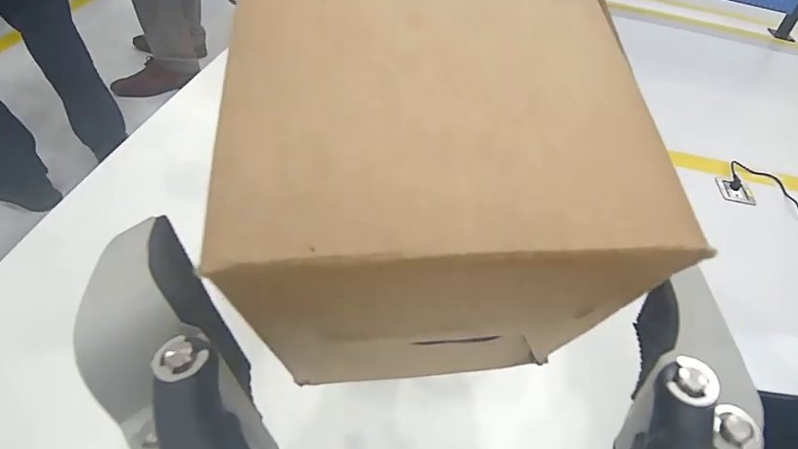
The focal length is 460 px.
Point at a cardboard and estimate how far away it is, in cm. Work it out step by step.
Pixel: (443, 181)
Edges: (215, 151), (688, 205)
Apparent span = √((688 − 215)² + (205 − 151)²) = 476 px
Physical span ≈ 8.1 cm
Distance from the camera = focal length × physical span ÷ apparent span = 460 × 8.1 ÷ 476 = 7.8 cm
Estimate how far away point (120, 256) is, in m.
0.09
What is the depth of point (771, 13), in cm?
278.1
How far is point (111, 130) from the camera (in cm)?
124.0
